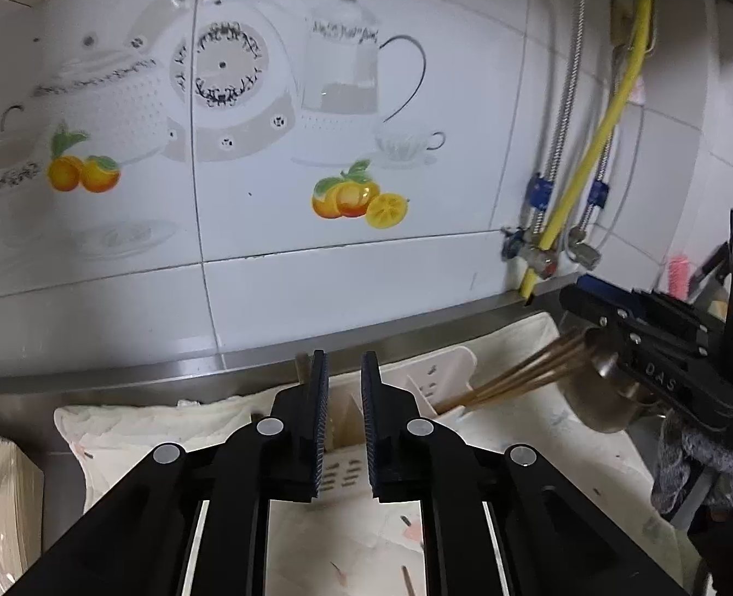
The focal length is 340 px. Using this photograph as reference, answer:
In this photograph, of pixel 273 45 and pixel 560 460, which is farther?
pixel 560 460

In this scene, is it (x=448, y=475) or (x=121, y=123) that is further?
(x=121, y=123)

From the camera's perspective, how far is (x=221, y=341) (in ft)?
1.059

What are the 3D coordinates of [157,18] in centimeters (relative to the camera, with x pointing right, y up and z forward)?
(-14.1, 19.1, 13.7)

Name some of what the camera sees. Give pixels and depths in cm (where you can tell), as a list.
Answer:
- cream cloth (133, 432): 26.9 cm
- steel pot (610, 388)
- white plastic utensil holder (443, 380): 36.0 cm

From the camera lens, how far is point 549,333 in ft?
1.825

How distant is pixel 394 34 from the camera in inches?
8.57

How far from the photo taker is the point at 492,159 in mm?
340

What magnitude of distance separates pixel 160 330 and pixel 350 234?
21.0 centimetres

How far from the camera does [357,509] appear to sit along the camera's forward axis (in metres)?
0.316

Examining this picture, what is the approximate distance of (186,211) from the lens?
235 mm

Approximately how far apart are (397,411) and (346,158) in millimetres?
235

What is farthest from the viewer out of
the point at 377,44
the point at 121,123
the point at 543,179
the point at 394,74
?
the point at 543,179

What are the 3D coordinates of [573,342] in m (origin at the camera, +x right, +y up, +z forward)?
(0.178, -0.040, 0.248)

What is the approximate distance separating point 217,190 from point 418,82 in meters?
0.197

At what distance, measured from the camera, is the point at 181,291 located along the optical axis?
0.891 feet

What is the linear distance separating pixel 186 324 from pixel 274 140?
0.190 metres

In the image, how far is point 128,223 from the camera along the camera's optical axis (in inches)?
8.48
